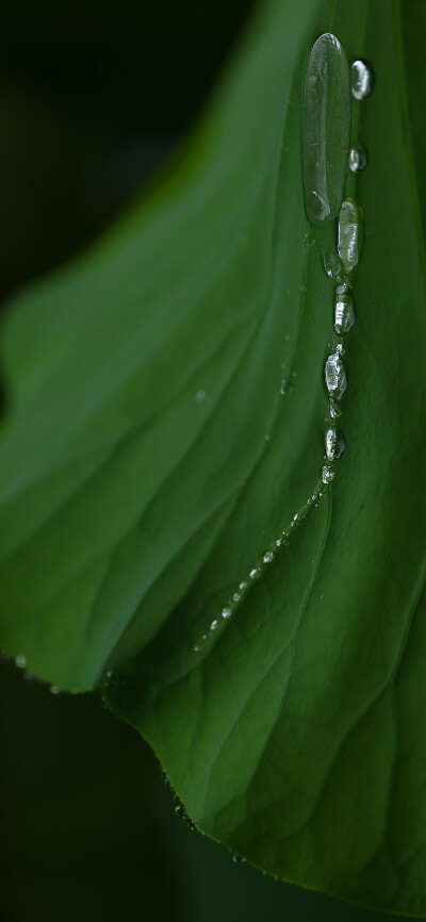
[request] The row of water droplets @ (334, 360): how long (cm)? Digits only.
[reply] 7.8
[request] Estimate the distance between the camera and the row of water droplets @ (334, 360). Measure in cm. Digits only.
[reply] 18.4
